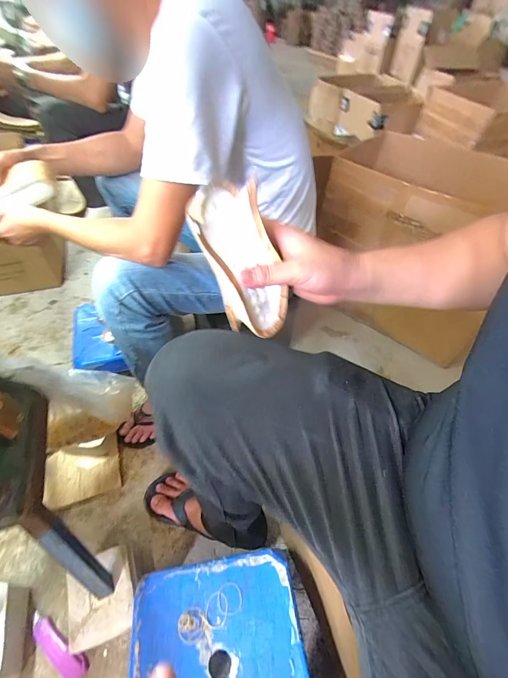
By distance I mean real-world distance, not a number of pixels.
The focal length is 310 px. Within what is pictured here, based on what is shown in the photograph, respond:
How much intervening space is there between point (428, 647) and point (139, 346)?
0.570 m

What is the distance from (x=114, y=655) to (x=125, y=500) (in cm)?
27.2

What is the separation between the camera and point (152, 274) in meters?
0.548

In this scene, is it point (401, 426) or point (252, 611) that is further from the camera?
point (252, 611)

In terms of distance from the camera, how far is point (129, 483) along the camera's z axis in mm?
789

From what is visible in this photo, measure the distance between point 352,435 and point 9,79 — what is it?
1463 mm

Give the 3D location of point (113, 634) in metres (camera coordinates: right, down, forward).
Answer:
(-0.254, 0.532, 0.565)

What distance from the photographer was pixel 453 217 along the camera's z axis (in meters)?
0.886

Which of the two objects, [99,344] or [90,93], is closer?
[99,344]

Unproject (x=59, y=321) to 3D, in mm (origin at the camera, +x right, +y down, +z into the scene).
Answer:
(-696, -64, 1121)

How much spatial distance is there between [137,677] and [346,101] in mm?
2881

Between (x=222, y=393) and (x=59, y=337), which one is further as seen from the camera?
(x=59, y=337)

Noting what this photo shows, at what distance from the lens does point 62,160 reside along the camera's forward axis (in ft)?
2.139

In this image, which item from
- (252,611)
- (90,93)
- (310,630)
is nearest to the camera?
(252,611)

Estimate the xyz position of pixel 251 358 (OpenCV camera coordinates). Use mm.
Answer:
(-3, 23, 380)

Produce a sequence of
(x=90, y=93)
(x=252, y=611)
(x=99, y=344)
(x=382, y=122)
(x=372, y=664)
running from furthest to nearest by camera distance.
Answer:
(x=382, y=122) > (x=90, y=93) > (x=99, y=344) > (x=252, y=611) > (x=372, y=664)

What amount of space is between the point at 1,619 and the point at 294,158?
100.8 cm

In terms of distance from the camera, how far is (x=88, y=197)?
1160 mm

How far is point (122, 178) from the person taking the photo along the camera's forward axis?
0.756m

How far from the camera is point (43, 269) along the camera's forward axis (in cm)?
116.7

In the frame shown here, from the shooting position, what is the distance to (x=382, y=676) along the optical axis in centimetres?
29.3

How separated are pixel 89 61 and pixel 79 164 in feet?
1.580

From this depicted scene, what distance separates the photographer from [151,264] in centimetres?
53.9
